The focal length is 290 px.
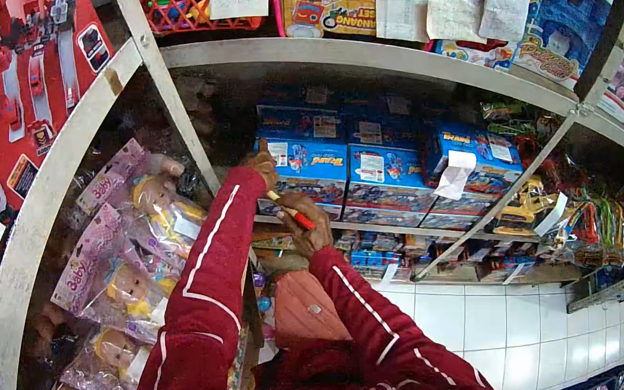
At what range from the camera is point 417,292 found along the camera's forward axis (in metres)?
1.354

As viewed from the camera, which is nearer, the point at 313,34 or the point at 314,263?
the point at 313,34

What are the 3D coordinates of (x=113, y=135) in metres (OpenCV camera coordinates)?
(-0.547, -0.178, 0.665)

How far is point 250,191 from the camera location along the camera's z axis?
42.0 cm

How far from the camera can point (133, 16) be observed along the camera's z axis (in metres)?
0.227

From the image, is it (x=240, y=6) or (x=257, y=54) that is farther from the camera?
(x=257, y=54)

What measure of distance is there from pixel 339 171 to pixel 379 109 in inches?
8.55

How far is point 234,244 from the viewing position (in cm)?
36.5

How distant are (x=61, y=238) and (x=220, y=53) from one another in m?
0.549

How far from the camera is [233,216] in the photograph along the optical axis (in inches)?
15.16

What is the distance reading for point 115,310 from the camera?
18.23 inches

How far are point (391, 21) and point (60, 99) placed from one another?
364 mm

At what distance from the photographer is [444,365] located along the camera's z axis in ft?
0.942

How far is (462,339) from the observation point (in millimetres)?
1294

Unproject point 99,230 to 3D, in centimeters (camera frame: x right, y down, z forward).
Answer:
(-42.2, 6.6, 46.6)

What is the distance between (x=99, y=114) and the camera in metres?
0.211

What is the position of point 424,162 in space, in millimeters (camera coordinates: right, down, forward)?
(250, -73, 610)

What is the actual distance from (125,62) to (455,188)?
0.596 m

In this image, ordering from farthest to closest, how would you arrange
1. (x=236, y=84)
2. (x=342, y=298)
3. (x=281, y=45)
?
(x=236, y=84), (x=342, y=298), (x=281, y=45)

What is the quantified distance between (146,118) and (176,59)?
465mm

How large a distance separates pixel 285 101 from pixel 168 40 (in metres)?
0.381

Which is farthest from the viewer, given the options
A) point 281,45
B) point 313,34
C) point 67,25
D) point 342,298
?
point 342,298

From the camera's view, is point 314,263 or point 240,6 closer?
point 240,6
